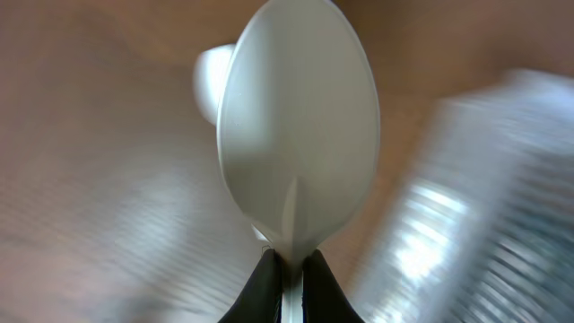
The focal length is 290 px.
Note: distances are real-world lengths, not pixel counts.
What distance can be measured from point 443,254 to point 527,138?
14.7cm

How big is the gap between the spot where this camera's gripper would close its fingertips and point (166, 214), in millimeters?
190

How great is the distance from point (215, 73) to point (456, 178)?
25.4cm

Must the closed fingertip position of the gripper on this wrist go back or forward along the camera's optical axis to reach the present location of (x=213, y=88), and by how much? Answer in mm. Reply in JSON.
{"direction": "forward", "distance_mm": 146}

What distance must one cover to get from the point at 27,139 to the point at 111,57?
0.301 feet

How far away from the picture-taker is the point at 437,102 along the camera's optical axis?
0.925ft

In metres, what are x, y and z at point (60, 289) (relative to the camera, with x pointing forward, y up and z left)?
(0.246, -0.109, 0.195)

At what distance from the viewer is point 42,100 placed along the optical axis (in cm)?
22.4

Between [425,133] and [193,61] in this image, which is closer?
[193,61]

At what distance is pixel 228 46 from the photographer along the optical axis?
242 mm

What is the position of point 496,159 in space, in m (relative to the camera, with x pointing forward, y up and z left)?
(0.300, 0.003, -0.216)

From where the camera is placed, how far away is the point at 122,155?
0.24 meters

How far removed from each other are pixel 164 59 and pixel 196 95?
0.122 feet

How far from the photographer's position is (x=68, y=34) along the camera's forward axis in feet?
0.72

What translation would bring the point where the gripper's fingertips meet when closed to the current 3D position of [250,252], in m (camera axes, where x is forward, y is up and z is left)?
(0.175, -0.050, 0.035)

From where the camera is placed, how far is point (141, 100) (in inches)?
9.29

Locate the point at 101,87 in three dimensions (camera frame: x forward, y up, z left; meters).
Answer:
(0.230, 0.059, 0.149)

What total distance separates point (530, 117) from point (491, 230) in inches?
4.99

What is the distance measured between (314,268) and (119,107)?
0.23 m

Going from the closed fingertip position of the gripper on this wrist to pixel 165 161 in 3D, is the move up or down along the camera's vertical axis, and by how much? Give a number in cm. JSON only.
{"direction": "up", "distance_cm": 3.4}

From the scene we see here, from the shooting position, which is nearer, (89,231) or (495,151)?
(89,231)

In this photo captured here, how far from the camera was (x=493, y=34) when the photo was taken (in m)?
0.28

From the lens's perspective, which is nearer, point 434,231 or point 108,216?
point 108,216

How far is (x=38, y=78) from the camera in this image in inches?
8.71

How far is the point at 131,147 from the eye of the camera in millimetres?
240
